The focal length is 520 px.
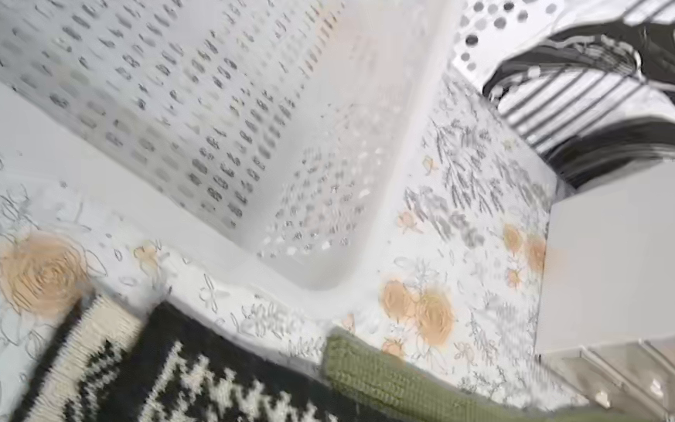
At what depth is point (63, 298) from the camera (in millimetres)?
265

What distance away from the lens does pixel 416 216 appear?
436 millimetres

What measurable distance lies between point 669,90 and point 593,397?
11.25 inches

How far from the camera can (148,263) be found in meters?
0.30

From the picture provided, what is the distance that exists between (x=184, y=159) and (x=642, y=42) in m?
0.42

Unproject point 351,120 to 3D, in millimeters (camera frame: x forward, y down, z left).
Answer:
(347, -54, -10)

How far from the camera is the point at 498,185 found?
516mm

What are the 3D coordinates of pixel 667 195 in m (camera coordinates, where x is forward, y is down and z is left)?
(0.456, -0.011, -0.287)

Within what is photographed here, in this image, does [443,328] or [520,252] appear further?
[520,252]

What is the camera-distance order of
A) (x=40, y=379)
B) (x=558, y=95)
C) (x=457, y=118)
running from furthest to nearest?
(x=558, y=95), (x=457, y=118), (x=40, y=379)

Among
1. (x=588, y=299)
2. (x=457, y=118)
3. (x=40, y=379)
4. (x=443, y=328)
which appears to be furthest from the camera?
(x=457, y=118)

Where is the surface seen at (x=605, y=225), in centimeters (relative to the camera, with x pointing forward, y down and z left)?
(48.9, 1.4, -25.1)

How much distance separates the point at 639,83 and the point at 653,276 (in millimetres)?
190

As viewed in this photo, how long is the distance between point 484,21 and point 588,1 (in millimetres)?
90

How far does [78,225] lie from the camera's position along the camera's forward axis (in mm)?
280

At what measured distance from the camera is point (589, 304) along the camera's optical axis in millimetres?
459

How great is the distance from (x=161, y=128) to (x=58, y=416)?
0.529ft

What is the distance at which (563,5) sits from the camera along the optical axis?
1.576ft

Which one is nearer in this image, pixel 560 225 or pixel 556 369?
pixel 556 369

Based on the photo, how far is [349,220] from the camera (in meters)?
0.28

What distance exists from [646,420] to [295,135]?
1.452ft

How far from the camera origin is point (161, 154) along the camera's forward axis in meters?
0.32

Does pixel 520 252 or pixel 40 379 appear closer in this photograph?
pixel 40 379
